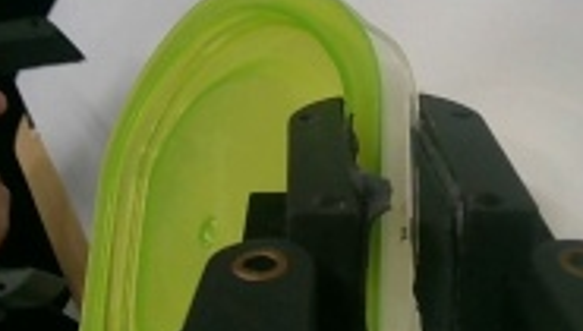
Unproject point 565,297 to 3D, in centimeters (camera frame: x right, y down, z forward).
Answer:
(2.6, 1.2, 6.5)

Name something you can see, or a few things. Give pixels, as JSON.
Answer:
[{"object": "bowl", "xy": [206, 130]}]

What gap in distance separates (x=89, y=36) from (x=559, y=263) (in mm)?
389

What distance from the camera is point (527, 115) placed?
17.5 cm

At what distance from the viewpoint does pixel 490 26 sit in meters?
0.19

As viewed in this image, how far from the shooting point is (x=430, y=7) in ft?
0.69

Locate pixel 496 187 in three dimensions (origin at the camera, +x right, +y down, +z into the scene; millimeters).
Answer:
(24, 3, 80)

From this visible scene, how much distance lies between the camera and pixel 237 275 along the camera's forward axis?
7.1 centimetres

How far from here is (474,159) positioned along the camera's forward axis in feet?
0.28

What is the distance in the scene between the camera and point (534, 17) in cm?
18.1

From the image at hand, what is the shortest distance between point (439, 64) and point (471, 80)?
14 mm

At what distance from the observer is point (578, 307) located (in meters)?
0.06

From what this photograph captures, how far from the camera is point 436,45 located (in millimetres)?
205
